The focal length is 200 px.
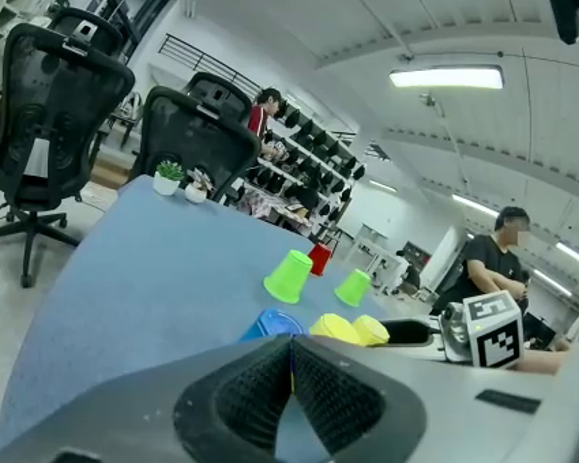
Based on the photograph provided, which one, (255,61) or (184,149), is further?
(255,61)

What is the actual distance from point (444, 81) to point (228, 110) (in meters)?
1.999

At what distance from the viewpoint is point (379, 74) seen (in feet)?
7.246

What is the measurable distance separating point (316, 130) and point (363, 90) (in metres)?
1.175

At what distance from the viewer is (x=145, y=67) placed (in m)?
4.152

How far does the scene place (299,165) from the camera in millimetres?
2812

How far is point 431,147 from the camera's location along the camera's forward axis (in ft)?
9.447

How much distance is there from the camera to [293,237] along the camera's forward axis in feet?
2.682

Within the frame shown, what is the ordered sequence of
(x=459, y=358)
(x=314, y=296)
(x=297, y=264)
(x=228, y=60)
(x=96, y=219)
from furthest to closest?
(x=228, y=60)
(x=96, y=219)
(x=314, y=296)
(x=297, y=264)
(x=459, y=358)

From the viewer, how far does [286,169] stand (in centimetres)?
281.7

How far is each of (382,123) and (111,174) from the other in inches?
171.10

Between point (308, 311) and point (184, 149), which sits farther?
point (184, 149)

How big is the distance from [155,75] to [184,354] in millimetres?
7213

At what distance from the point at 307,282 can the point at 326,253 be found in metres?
0.113

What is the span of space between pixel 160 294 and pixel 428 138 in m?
4.023

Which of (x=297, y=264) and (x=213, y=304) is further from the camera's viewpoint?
(x=297, y=264)

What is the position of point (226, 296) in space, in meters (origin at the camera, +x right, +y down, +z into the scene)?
(-0.090, 0.094, 0.282)

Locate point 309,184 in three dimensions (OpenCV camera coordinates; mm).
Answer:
(279, -643, 2760)

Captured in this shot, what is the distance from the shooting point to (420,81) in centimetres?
158.8

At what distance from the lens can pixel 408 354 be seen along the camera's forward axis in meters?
0.196

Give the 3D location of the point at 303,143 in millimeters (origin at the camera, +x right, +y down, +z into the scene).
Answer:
(189, -1214, 2707)

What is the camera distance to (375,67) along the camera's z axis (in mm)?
2126

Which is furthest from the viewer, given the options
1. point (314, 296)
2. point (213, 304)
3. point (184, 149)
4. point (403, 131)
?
point (403, 131)
